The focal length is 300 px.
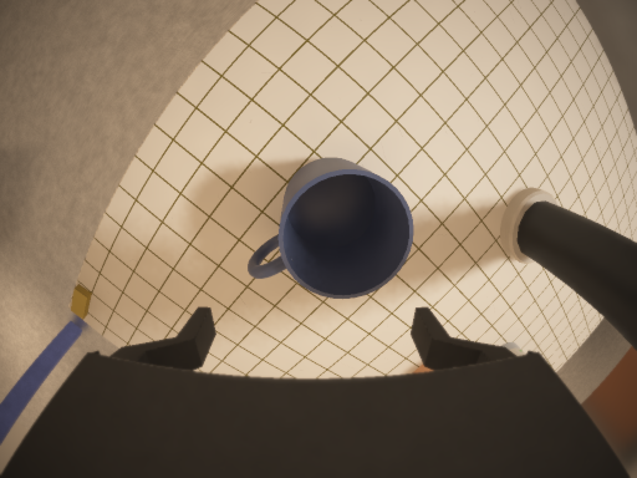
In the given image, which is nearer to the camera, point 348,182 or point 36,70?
point 348,182

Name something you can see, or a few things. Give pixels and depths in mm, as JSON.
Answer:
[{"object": "block", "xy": [81, 301], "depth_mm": 272}, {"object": "mug", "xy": [339, 230], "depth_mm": 275}]

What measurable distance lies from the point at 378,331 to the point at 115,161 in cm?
128.8

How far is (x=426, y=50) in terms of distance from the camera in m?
0.224

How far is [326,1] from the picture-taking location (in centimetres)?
20.4

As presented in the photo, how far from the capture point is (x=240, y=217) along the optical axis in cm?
26.7

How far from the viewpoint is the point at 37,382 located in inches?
34.29

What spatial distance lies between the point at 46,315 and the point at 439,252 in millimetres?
2181

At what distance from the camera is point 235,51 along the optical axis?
21.4 cm

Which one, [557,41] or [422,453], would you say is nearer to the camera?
[422,453]

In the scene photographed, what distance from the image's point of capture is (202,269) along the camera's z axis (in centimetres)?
28.2

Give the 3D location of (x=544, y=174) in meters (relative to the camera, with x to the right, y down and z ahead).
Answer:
(0.269, -0.076, 0.275)

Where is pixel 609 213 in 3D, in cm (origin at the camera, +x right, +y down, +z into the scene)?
(45.9, -4.0, 30.5)

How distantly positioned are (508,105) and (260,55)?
0.252 m

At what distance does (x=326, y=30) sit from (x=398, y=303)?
0.932 feet

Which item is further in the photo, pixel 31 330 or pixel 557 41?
pixel 31 330

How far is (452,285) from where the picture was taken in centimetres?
31.3

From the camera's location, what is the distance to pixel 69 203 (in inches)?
42.79
